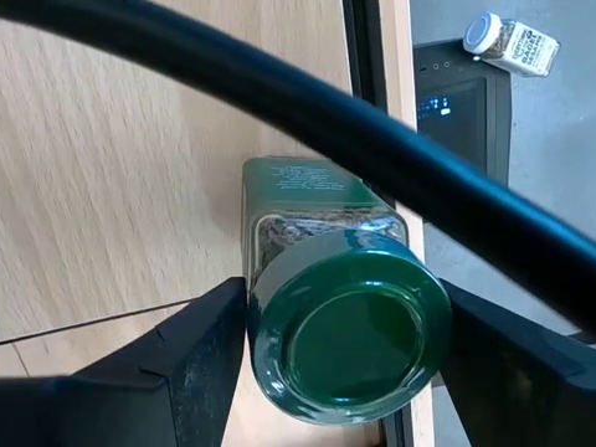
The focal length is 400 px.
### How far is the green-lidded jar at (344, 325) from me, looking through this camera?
around 8.4 cm

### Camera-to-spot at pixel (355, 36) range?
around 17.3 cm

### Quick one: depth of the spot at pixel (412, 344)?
around 8.6 cm

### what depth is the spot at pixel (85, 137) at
around 16.0 cm

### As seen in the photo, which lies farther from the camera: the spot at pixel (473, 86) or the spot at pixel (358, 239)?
the spot at pixel (473, 86)

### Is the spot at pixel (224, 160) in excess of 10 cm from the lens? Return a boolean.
true

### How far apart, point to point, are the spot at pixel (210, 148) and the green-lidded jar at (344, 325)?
around 11.1 cm

